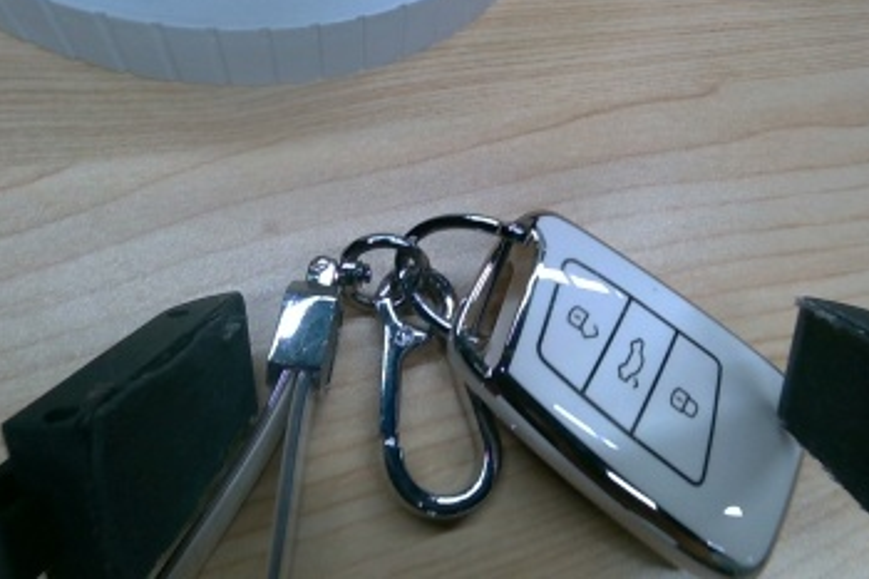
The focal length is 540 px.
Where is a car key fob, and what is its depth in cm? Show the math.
Position in the image: (621, 381)
Endpoints: (478, 280), (786, 511)
Apparent span = √((786 − 478)² + (511 − 280)²) = 385 px
Real span ≈ 6.4 cm
Depth = focal length × real span / apparent span = 540 × 6.4 / 385 = 9.0 cm
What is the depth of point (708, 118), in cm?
14.2
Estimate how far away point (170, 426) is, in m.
0.06
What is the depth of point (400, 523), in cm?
9.3
